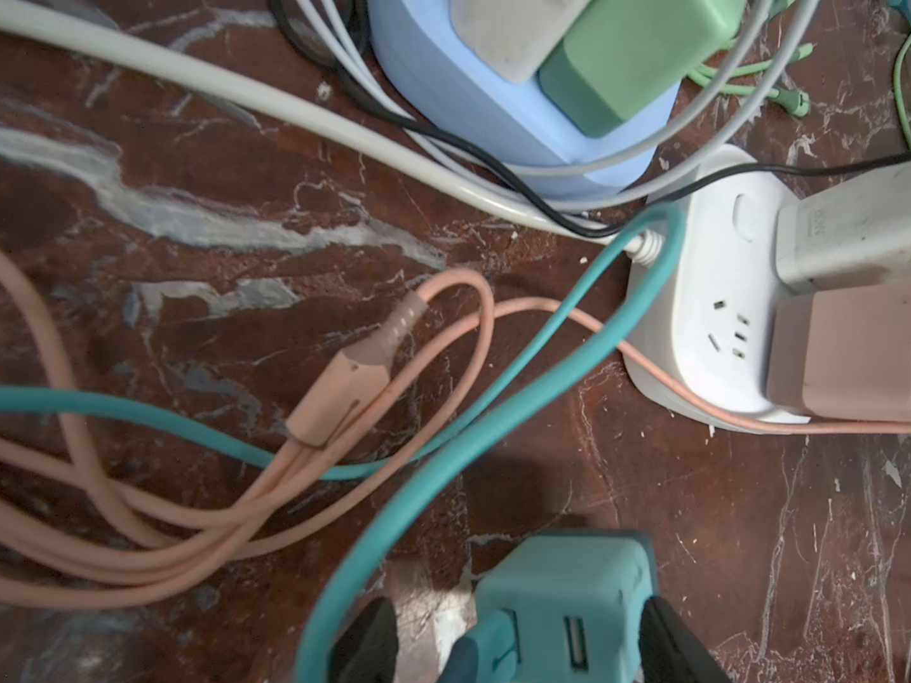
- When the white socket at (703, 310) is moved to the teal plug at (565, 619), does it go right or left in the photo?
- left
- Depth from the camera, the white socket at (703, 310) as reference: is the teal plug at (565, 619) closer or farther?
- closer
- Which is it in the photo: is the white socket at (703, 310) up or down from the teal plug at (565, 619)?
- up
